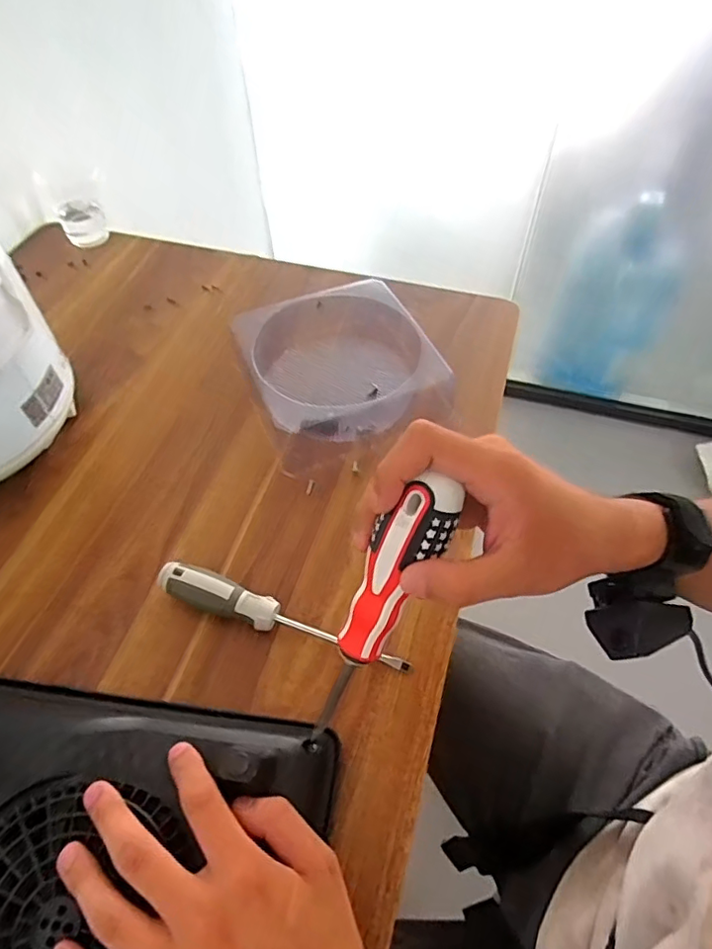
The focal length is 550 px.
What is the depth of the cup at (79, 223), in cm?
67.7
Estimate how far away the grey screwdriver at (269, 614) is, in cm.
39.1
